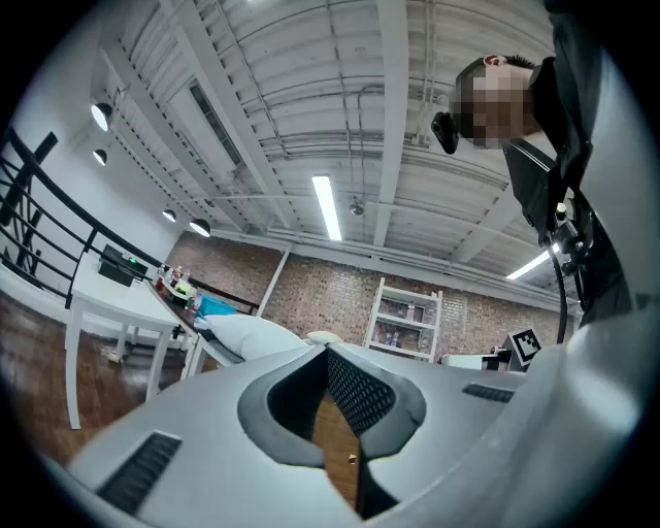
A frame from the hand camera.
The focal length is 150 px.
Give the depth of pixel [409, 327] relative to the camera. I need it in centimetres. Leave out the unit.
255.6

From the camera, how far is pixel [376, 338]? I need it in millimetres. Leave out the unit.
2309

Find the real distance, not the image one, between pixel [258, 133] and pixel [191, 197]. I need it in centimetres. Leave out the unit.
390.5

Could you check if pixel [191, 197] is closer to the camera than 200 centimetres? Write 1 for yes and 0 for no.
0

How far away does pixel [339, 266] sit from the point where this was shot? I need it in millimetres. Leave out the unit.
3360

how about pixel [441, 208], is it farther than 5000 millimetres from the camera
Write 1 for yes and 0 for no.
0

